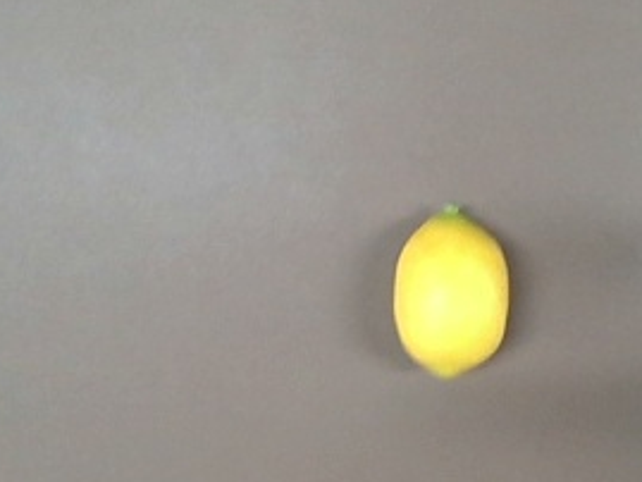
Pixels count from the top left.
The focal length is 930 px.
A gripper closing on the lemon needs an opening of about 60 millimetres.
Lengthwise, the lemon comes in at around 94 millimetres.
